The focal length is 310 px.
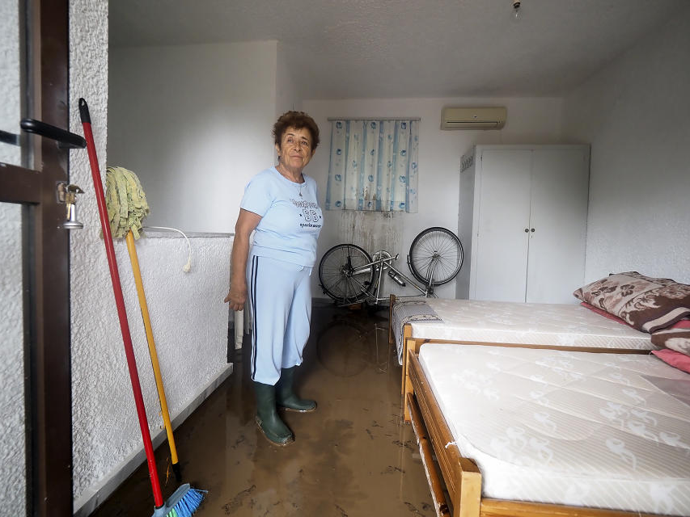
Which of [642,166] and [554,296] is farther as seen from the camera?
[554,296]

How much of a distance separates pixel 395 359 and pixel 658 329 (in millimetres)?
1471

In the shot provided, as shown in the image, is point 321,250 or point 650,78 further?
point 321,250

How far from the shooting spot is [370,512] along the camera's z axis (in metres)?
1.03

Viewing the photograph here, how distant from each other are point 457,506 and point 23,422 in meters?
1.02

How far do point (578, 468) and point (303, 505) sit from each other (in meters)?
0.83

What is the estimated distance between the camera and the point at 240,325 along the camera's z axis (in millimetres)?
2417

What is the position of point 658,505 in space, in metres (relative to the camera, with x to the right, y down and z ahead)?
(0.67, 0.53, 0.68)

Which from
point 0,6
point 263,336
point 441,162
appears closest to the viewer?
point 0,6

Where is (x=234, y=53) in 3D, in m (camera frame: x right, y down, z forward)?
(-1.00, -1.85, 2.74)

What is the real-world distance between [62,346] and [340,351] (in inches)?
76.9

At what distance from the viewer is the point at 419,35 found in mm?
2602

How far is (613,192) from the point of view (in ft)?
9.46

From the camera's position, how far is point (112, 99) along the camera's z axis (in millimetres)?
2958

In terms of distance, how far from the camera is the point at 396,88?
363 cm

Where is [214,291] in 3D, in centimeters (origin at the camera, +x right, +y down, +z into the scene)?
(-75, 19, 174)

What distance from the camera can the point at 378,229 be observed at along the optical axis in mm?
4065

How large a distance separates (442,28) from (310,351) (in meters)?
2.81

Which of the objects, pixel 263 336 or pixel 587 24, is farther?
pixel 587 24

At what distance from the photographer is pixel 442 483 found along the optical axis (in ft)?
3.99

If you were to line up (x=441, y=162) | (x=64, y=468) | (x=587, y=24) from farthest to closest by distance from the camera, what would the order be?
(x=441, y=162) → (x=587, y=24) → (x=64, y=468)

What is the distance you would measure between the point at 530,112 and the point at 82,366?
4711 millimetres

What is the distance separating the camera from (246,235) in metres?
1.30
